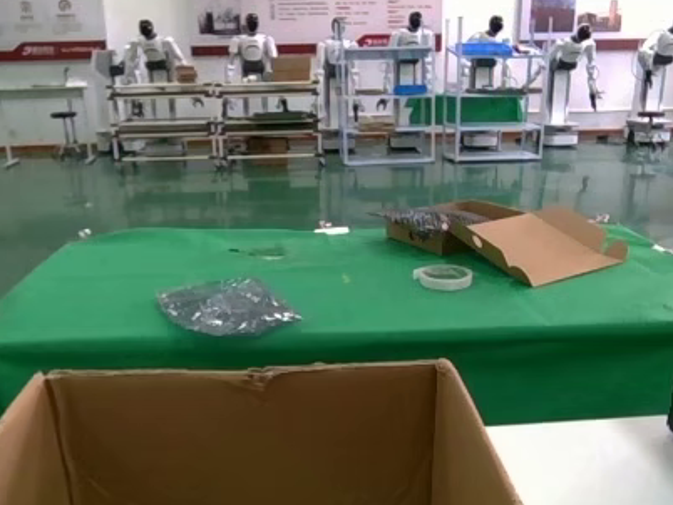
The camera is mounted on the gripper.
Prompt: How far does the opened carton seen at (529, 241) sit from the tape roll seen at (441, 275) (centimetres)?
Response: approximately 20.1cm

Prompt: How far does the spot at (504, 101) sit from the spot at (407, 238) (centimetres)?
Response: approximately 534.7cm

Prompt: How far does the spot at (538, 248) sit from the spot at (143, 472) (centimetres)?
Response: approximately 90.2cm

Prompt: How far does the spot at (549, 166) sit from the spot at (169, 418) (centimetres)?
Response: approximately 610.3cm

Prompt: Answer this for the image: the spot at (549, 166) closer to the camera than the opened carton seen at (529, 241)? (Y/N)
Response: N

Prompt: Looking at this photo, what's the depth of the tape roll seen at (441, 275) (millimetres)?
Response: approximately 1085mm

